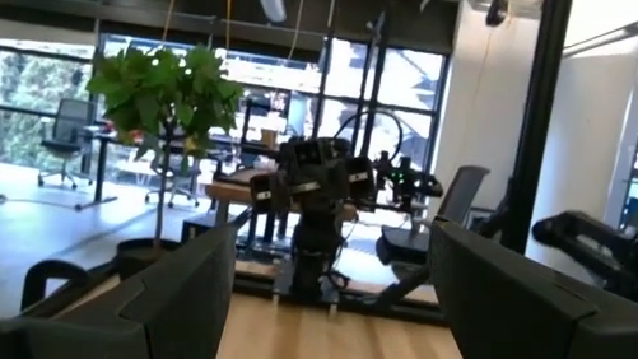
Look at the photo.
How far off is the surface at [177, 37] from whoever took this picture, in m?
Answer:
4.210 m.
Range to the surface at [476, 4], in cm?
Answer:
438.4 cm.
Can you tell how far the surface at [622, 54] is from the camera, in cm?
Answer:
398.6 cm.
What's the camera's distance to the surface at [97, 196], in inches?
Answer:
158.4 in.
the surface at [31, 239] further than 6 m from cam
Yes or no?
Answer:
No.
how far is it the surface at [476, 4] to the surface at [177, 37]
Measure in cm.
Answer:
316.9 cm.
